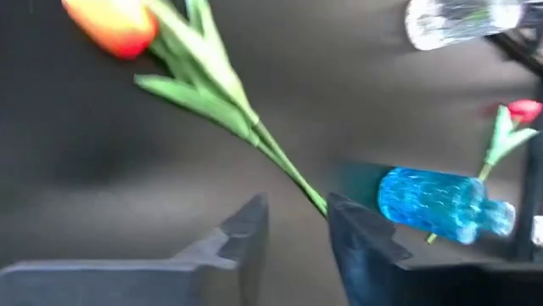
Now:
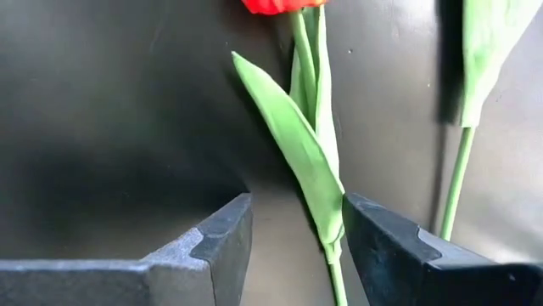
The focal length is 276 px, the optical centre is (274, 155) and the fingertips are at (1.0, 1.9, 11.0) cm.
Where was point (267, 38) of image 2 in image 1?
[144, 58]
